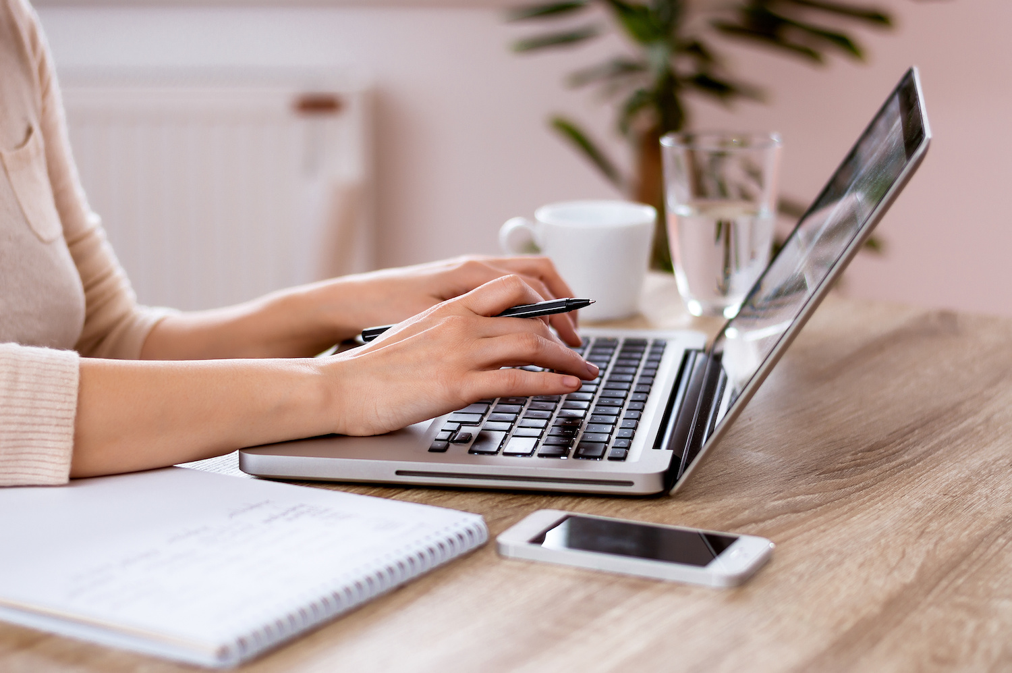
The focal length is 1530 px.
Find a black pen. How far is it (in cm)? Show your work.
Pixel: (507, 313)
Endpoints: (361, 335), (592, 301)
Size in pixels = sqrt((592 - 361)^2 + (335 - 301)^2) = 233 px
Actual size: about 12.6 cm
Distance from the camera = focal length * actual size / size in pixels = 1530 * 12.6 / 233 = 82.7 cm
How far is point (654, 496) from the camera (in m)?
0.755
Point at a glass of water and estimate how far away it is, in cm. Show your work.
Pixel: (720, 214)
Endpoints: (714, 314), (724, 133)
Size in pixels = sqrt((724 - 714)^2 + (314 - 133)^2) = 181 px
Actual size: about 13.0 cm
Distance from the camera = focal length * actual size / size in pixels = 1530 * 13.0 / 181 = 109.9 cm
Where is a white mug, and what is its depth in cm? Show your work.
Pixel: (590, 249)
Endpoints: (511, 219), (645, 273)
Size in pixels = sqrt((645 - 511)^2 + (273 - 219)^2) = 144 px
Actual size: about 10.4 cm
Distance from the camera = focal length * actual size / size in pixels = 1530 * 10.4 / 144 = 110.5 cm
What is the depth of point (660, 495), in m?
0.757
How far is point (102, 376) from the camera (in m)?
0.770
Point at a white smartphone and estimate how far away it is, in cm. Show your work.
Pixel: (635, 547)
Endpoints: (500, 535), (767, 559)
Size in pixels = sqrt((767 - 500)^2 + (559 - 535)^2) = 268 px
Actual size: about 12.1 cm
Distance from the camera = focal length * actual size / size in pixels = 1530 * 12.1 / 268 = 69.1 cm
